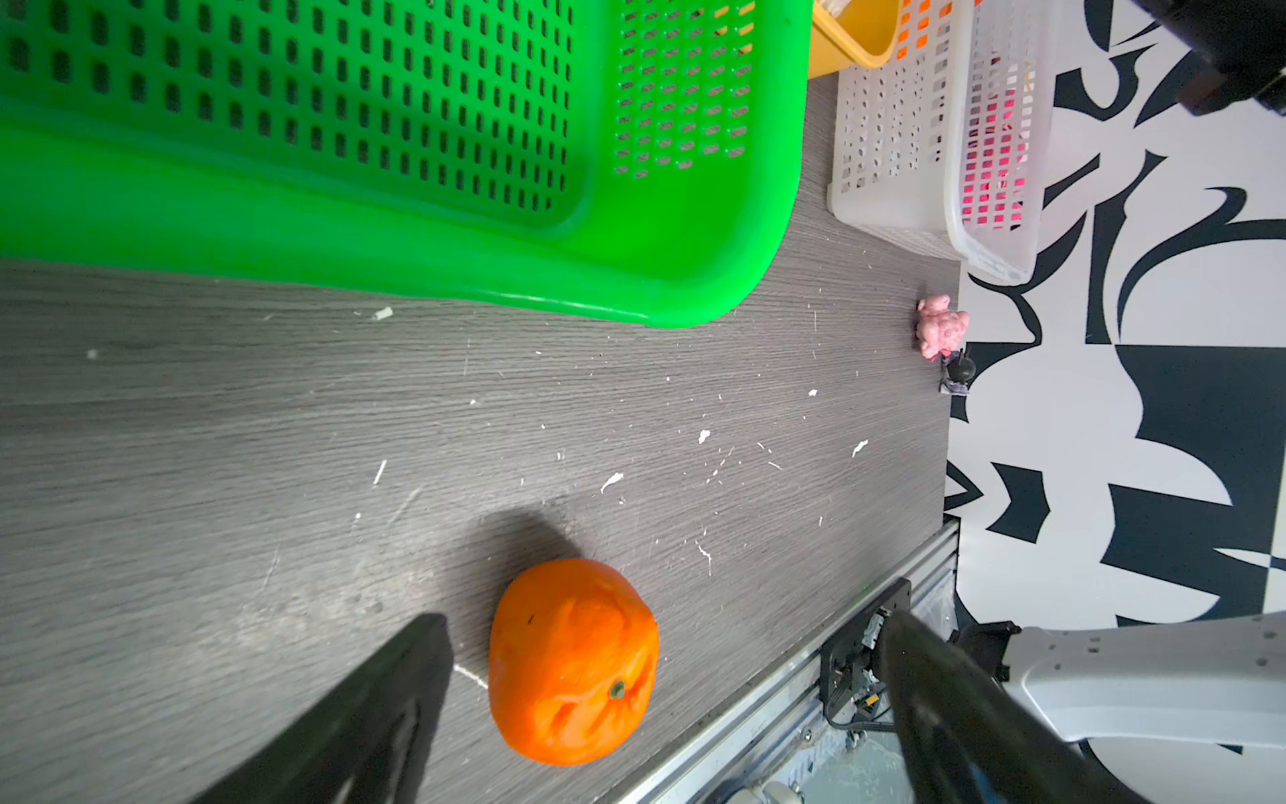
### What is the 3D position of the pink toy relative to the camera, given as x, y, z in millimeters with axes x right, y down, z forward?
(323, -64, 501)

